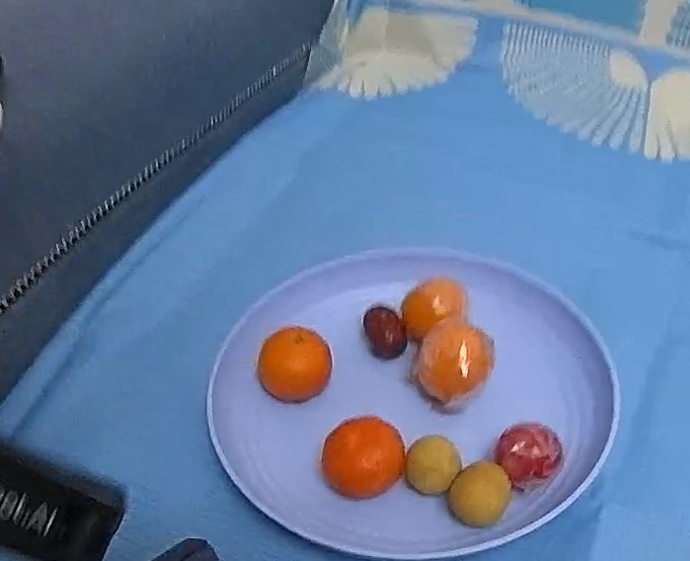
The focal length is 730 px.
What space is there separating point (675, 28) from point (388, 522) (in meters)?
0.543

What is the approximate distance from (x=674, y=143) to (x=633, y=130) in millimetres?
37

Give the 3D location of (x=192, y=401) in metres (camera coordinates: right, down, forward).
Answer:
(-0.083, 0.063, 0.390)

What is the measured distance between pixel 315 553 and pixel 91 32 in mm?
368

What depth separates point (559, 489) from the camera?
12.23 inches

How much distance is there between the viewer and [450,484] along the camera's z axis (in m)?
0.318

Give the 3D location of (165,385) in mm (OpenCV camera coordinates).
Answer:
(-101, 56, 399)

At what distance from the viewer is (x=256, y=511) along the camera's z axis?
13.09 inches

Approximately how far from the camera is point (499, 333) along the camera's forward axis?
400 mm

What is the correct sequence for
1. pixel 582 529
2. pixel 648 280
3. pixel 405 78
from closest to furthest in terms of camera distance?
1. pixel 582 529
2. pixel 648 280
3. pixel 405 78

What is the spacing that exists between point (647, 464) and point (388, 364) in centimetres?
14.5

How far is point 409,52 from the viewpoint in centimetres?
70.4

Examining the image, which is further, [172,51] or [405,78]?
[405,78]

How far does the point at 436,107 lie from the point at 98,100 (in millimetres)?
299

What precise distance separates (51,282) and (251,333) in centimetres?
13.9

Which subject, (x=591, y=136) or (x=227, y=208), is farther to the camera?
(x=591, y=136)

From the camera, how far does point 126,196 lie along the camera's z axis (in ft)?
1.615

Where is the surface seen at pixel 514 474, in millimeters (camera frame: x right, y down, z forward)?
(75, 86, 314)

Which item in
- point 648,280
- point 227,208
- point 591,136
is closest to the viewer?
point 648,280

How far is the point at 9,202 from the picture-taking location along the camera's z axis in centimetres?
39.7

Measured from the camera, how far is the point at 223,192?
53.5 centimetres

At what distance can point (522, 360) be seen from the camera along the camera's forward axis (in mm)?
385
